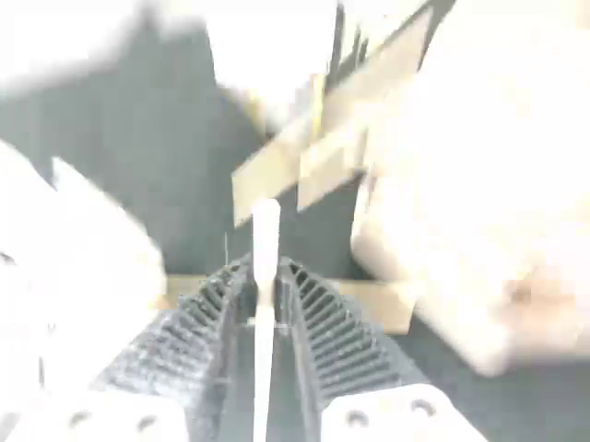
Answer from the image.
Measured from the camera, point column 123, row 21 is 33.2 centimeters away.
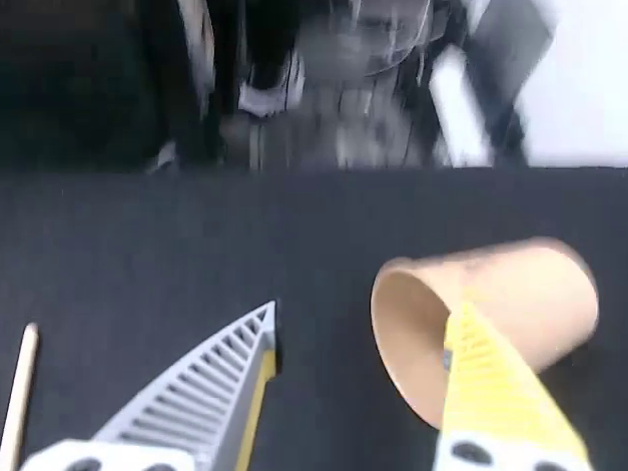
Measured from the camera, point column 476, row 185 is 26.7 centimeters away.
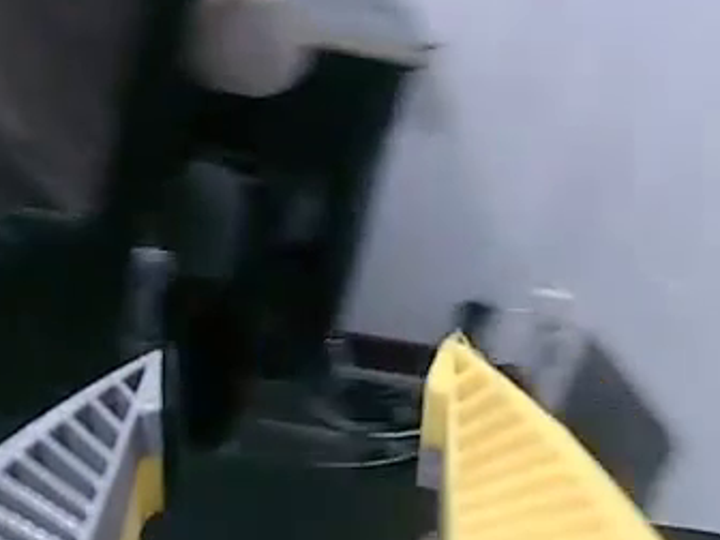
Measured from the camera, point column 436, row 301 is 180.9 centimeters away.
